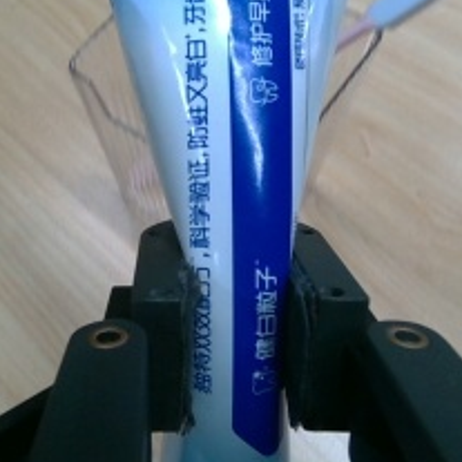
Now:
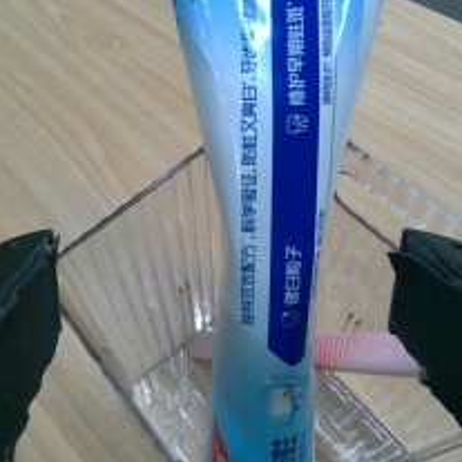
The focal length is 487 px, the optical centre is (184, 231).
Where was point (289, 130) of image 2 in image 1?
moved
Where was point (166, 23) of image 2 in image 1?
out of view
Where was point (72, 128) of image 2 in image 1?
[61, 15]
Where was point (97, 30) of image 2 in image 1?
out of view
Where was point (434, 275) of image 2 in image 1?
on the gripper
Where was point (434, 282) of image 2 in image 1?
on the gripper
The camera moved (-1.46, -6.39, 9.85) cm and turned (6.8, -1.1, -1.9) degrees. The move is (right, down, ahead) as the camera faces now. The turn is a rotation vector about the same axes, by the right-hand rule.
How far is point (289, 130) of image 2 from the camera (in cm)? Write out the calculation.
Same point in image 1: it moved, so can't triangulate
Depth by eye ≈ 11.4 cm
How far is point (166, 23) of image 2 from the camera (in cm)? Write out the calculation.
Same point in image 1: out of view, so can't triangulate
Depth by eye ≈ 37.2 cm
